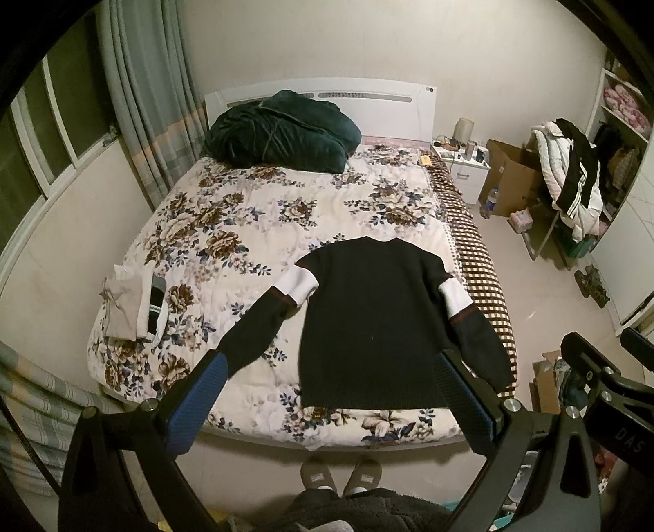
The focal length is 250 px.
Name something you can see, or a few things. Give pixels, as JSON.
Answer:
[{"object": "dark green quilt", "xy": [282, 131]}, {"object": "black sweater", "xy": [368, 323]}, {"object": "floral bed", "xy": [253, 221]}]

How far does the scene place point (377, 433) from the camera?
51.1 cm

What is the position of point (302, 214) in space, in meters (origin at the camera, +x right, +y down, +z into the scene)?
(-0.105, -0.258, 0.975)

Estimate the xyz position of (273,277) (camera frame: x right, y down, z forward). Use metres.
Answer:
(-0.177, -0.005, 0.797)

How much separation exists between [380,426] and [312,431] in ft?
0.53

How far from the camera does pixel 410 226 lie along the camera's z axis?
939 millimetres

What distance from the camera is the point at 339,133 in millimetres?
1204

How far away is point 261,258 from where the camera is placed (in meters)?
0.84

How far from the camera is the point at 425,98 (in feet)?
4.36

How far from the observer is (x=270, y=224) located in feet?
3.08

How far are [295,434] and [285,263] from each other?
21.13 inches

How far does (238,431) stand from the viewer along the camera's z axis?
518mm

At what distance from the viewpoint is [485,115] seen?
57.49 inches

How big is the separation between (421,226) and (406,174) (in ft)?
1.33

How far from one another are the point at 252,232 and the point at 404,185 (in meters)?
0.74
